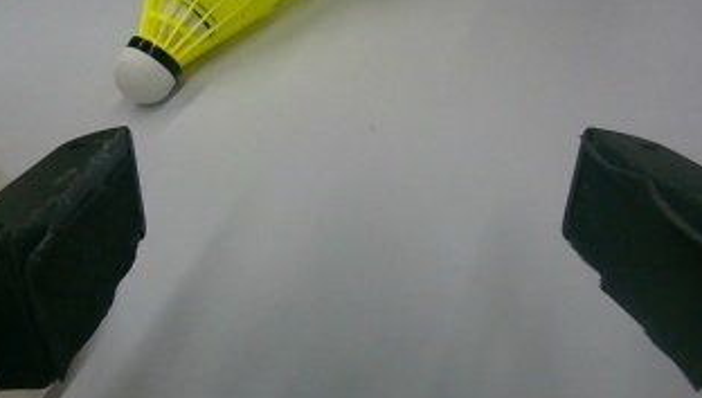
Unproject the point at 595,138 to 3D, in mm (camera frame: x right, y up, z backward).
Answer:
(42, 11, -87)

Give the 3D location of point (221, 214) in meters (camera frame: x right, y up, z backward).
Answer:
(-0.046, -0.005, -0.169)

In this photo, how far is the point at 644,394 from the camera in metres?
0.117

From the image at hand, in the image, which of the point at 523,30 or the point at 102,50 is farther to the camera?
the point at 102,50

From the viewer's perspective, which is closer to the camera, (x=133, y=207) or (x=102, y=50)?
(x=133, y=207)

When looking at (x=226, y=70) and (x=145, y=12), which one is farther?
(x=226, y=70)

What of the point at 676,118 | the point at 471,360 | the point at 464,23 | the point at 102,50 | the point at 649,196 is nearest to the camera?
the point at 649,196

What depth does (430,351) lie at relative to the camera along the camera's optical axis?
0.130m

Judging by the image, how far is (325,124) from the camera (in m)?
0.191

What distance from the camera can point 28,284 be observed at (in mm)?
62

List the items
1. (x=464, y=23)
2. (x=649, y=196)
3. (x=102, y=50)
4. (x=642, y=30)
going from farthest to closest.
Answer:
(x=102, y=50)
(x=464, y=23)
(x=642, y=30)
(x=649, y=196)

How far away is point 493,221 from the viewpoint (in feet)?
0.499

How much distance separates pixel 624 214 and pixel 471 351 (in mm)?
61

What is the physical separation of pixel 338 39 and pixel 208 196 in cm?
10.3

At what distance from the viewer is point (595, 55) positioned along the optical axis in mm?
194

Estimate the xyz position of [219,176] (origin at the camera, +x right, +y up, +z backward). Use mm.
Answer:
(-50, 9, -182)

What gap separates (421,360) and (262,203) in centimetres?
7.6

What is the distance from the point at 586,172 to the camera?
0.088 metres

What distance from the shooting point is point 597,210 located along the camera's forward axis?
0.285ft

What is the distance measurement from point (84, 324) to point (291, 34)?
19.2 cm

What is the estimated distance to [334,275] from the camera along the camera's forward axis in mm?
148

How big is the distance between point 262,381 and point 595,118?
0.456 feet
